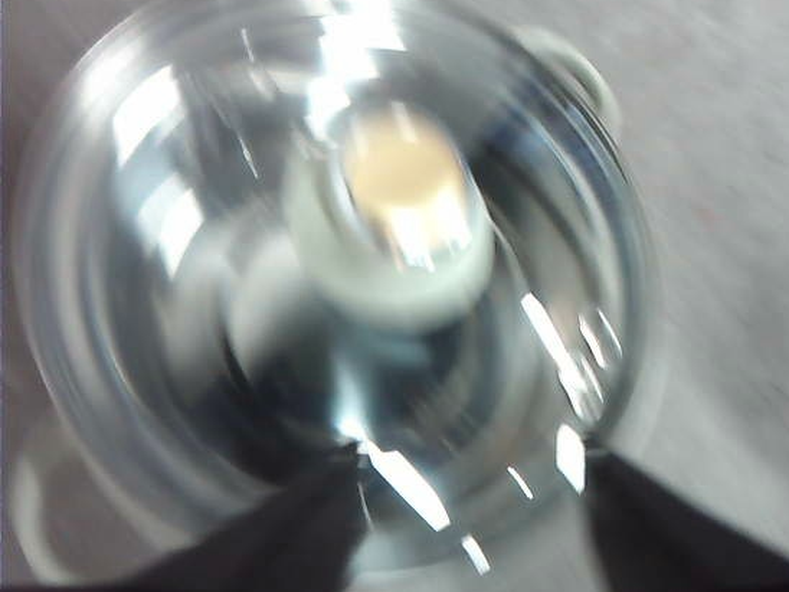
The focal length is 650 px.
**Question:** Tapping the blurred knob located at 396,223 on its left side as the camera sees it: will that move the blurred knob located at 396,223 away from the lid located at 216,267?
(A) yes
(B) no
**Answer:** A

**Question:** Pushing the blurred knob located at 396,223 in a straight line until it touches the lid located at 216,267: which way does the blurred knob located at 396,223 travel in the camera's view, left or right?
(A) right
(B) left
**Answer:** B

